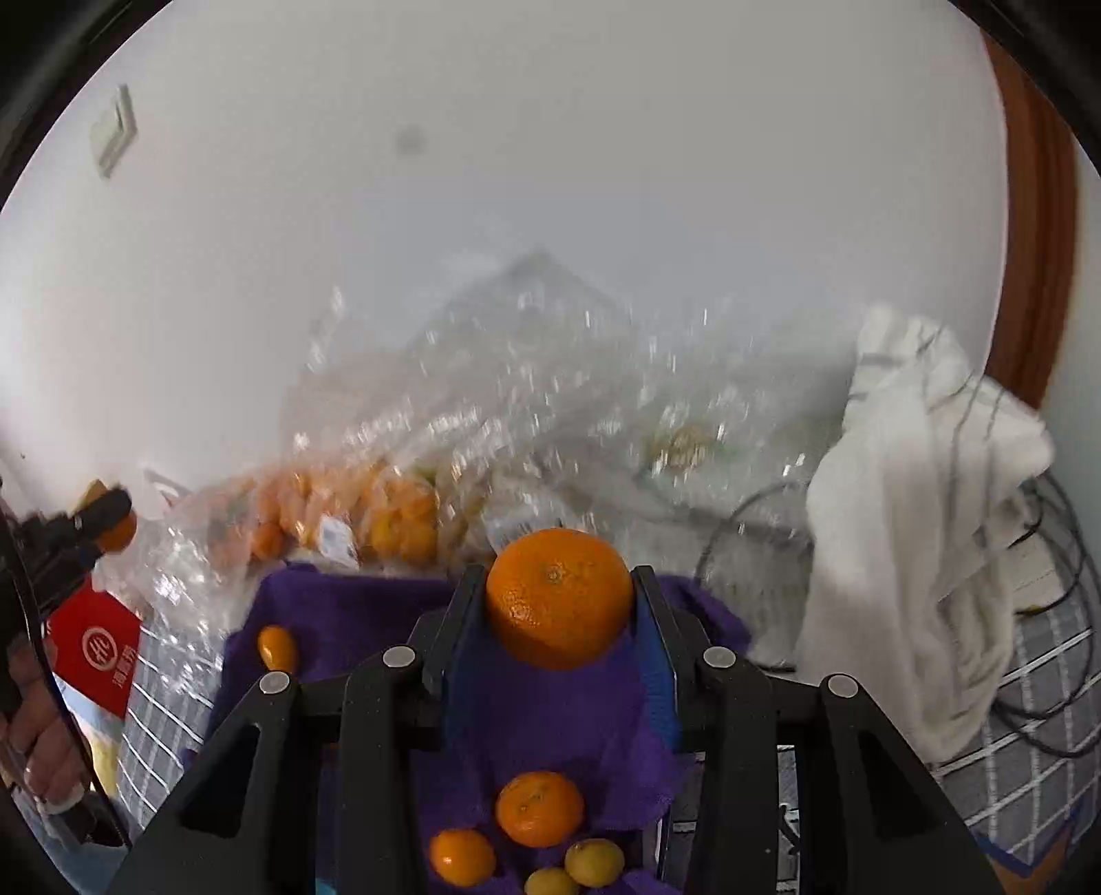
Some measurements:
Q: Pulled directly away from the camera, would the larger orange located at (x=559, y=606) lead the way ahead of the oval orange fruit located at (x=277, y=648)?
A: no
Q: If both were identical tools, which would look larger to this wrist camera, the larger orange located at (x=559, y=606) or the oval orange fruit located at (x=277, y=648)?
A: the larger orange
Q: Claim one: the oval orange fruit located at (x=277, y=648) sits left of the larger orange located at (x=559, y=606). Claim two: the oval orange fruit located at (x=277, y=648) sits right of the larger orange located at (x=559, y=606). Which claim is false, the first claim or the second claim?
A: the second claim
Q: Cropping steadily from the left border, which object starts losing pixels first: the oval orange fruit located at (x=277, y=648) or the larger orange located at (x=559, y=606)?
A: the oval orange fruit
